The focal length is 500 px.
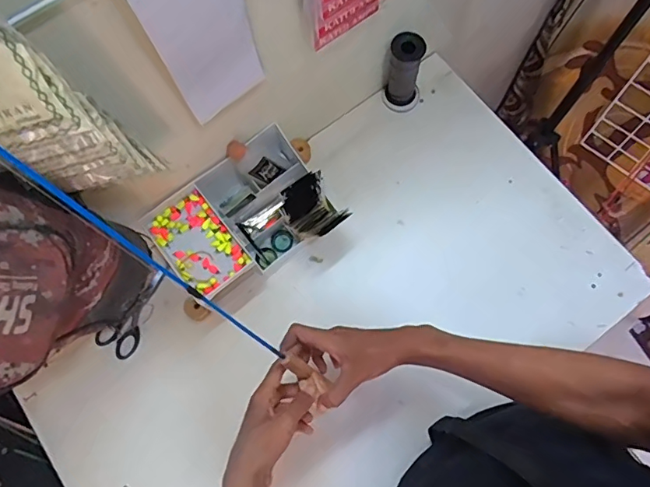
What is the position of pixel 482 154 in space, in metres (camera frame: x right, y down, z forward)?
(0.243, -0.138, 0.775)

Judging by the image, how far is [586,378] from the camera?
0.444 meters

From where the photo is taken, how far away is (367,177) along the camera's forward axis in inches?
30.38

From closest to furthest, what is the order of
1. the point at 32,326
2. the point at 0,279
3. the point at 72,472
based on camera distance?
the point at 0,279 < the point at 32,326 < the point at 72,472

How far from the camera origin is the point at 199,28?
0.455 metres

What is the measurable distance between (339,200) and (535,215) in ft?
0.962

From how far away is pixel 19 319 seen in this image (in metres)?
0.416

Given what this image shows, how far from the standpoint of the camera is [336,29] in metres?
0.587

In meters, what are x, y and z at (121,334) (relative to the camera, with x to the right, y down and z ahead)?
(-0.286, 0.128, 0.714)

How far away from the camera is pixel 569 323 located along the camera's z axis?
2.338 feet

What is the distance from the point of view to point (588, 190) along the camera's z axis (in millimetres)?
1238

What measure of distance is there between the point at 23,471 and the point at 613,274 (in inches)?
33.18

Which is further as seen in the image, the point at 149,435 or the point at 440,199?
the point at 440,199

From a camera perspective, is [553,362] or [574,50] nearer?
[553,362]

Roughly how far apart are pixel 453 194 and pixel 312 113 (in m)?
0.248

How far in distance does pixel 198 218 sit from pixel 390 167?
302mm

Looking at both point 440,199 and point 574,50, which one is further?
point 574,50

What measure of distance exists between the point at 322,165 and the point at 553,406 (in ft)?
1.528

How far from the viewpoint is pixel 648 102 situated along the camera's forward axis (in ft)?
2.802

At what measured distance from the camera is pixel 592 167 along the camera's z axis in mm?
1196

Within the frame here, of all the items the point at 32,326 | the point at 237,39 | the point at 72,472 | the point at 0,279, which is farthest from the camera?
the point at 72,472

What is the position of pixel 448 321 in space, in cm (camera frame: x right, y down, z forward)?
(18.5, 11.6, 74.9)

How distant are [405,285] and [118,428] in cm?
44.9
